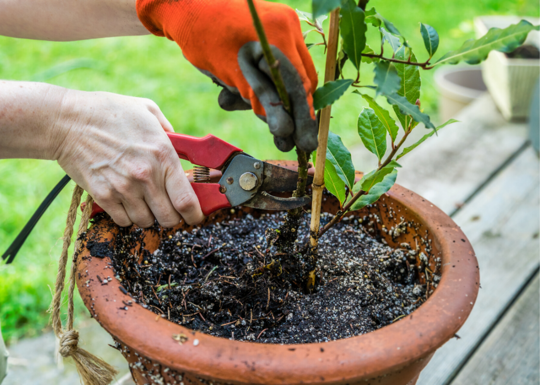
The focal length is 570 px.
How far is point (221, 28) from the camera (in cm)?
44.6
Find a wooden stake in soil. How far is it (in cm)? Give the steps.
Pixel: (322, 142)
Opposite edges: (309, 290), (338, 8)
Size in the image = √((338 − 309)² + (290 − 8)²) = 283 px
Actual size ≈ 23.8 cm
Depth = focal length × actual size / size in the image = 570 × 23.8 / 283 = 47.9 cm
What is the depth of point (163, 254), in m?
0.596
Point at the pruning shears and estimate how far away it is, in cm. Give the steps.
Pixel: (234, 177)
Opposite edges: (93, 203), (310, 196)
Size in the image = √((310 − 93)² + (203 − 196)²) = 217 px
Actual size ≈ 20.4 cm
Depth = focal length × actual size / size in the image = 570 × 20.4 / 217 = 53.6 cm
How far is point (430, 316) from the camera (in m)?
0.449
